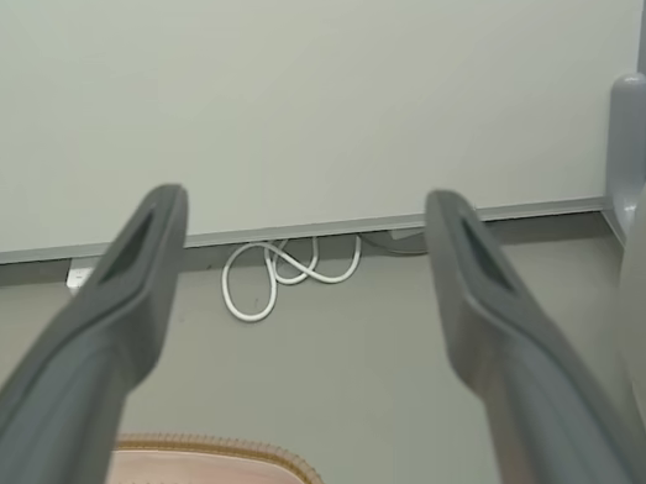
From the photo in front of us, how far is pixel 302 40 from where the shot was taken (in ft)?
2.117

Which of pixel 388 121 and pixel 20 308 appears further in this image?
pixel 20 308

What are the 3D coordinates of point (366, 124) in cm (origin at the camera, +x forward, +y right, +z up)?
(70.5, 5.0, 13.9)

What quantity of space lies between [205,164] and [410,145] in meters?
0.257

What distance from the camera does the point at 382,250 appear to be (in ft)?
2.844

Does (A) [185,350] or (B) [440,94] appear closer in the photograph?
(B) [440,94]

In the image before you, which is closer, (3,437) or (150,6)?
(3,437)

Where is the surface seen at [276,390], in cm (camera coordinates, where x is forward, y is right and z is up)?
(70.7, -5.4, -16.6)

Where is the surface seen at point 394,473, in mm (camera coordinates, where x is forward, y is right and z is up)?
(609, 68, -221)

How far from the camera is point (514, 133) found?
2.297 feet

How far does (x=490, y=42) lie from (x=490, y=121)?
3.79 inches

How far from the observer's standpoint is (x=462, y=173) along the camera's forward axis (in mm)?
738

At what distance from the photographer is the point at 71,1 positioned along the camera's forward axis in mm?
635

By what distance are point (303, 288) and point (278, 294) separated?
3.4 centimetres

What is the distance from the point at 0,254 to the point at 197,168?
356 mm

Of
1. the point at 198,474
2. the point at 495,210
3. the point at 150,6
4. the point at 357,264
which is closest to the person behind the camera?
the point at 198,474

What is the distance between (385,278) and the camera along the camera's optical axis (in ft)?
2.701

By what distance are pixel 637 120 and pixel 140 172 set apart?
600 millimetres

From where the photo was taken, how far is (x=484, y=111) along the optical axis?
2.244 feet

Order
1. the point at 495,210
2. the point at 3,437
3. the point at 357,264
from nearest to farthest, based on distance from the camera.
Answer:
1. the point at 3,437
2. the point at 495,210
3. the point at 357,264

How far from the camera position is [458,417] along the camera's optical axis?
2.106 ft

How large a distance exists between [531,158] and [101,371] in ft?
2.334

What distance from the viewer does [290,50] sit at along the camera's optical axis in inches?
25.68
